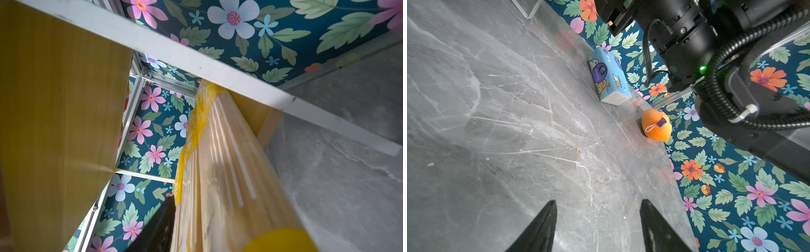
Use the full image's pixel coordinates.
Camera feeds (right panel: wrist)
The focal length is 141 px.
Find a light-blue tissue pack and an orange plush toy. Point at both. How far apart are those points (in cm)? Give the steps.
Light-blue tissue pack: at (608, 76), depth ≈ 36.4 cm
Orange plush toy: at (655, 126), depth ≈ 47.5 cm
Difference across the image ≈ 20.7 cm
Depth difference = 47.5 − 36.4 = 11.1 cm
Straight-line distance = √(difference across the image² + depth difference²) = √(20.7² + 11.1²) = 23.5 cm
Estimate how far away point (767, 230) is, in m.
0.48
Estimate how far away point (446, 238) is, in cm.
11.3
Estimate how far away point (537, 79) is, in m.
0.25
